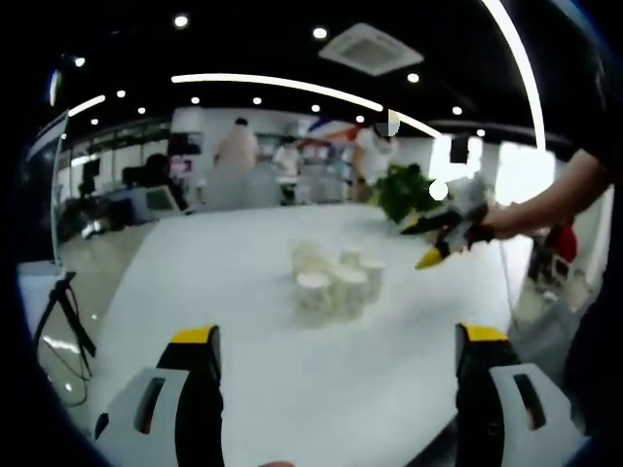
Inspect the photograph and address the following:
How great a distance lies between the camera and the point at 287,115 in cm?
452.5

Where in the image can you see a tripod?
[71, 319]

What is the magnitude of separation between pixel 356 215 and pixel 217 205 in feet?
2.641

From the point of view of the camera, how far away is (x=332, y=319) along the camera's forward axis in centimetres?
35.9

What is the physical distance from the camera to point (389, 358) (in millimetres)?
280

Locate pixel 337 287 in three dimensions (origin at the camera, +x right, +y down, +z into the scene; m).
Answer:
(0.006, 0.083, 0.351)

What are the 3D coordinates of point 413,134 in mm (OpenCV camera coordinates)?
(2269, -2984, 5074)

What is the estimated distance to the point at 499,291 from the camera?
46.6 cm

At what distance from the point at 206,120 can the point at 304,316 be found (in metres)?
5.270

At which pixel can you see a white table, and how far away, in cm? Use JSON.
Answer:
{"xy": [224, 253], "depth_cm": 56.8}

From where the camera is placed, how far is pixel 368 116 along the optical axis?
5.149 metres

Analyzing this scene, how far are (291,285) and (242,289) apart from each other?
0.369ft

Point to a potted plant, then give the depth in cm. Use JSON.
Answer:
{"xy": [404, 190], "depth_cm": 77.3}

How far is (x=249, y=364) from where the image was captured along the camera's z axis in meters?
0.244

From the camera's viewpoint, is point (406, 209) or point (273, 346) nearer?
point (273, 346)

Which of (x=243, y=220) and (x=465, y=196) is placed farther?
(x=243, y=220)

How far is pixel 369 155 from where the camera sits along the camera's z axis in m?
1.607

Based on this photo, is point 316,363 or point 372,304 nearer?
point 316,363

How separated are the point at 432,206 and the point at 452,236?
555mm

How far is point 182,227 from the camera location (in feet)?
2.469
